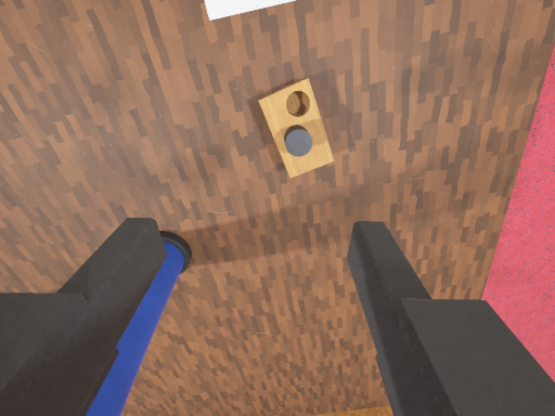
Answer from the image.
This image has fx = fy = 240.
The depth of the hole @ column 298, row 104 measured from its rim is 3 cm.
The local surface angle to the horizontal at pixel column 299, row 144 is 0°.
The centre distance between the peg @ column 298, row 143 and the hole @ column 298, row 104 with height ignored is 4 cm.
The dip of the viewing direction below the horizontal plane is 63°.
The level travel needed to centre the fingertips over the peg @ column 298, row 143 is 4 cm.
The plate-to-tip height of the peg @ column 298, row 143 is 3 cm.
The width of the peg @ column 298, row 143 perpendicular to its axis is 3 cm.
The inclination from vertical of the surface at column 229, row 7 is 90°.
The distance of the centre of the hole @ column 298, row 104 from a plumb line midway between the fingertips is 6 cm.
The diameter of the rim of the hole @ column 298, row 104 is 3 cm.
